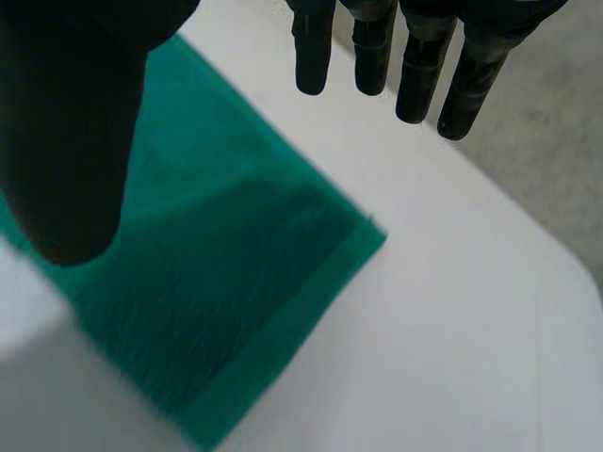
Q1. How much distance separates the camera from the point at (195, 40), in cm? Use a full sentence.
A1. In this image, the depth of the point at (195, 40) is roughly 39.5 cm.

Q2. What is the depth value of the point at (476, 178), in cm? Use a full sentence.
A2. Along the camera's viewing axis, the point at (476, 178) is 55.8 cm out.

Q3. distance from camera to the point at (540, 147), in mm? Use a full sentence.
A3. From the viewpoint of this photo, the point at (540, 147) is 542 mm away.

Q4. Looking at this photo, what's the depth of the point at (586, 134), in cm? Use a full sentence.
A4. The camera is separated from the point at (586, 134) by 50.9 cm.

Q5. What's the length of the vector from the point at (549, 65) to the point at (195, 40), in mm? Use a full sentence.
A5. The point at (195, 40) lies at a distance from the point at (549, 65) of about 464 mm.

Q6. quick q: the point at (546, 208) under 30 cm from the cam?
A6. no

